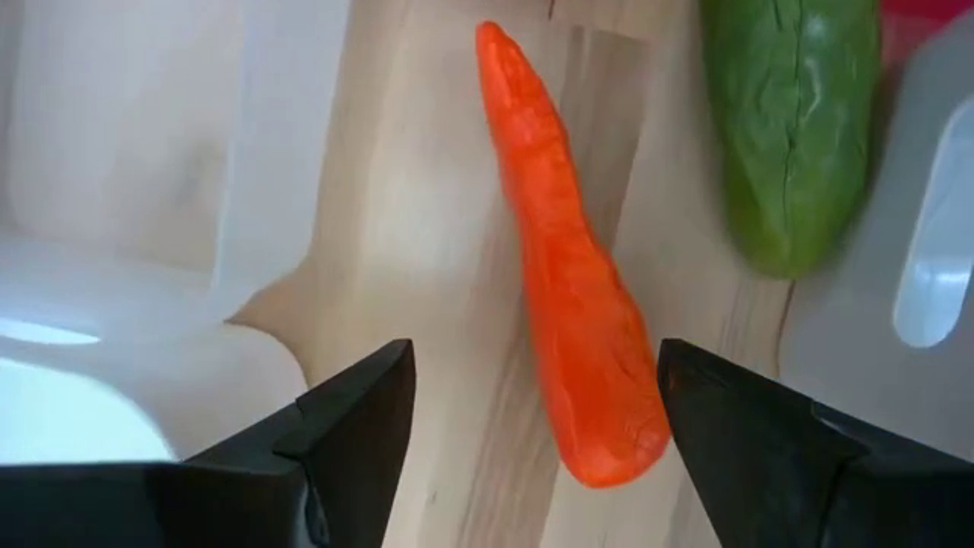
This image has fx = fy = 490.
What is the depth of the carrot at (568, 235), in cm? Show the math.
Real size ≈ 12.5 cm
Edges: (532, 67), (621, 483)
Apparent size = √((621 − 532)² + (483 − 67)²) = 425 px
Distance from the camera = focal length × real size / apparent size = 490 × 12.5 / 425 = 14.4 cm
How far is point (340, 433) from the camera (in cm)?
6.8
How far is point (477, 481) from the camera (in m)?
0.176
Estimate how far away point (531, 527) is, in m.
0.177
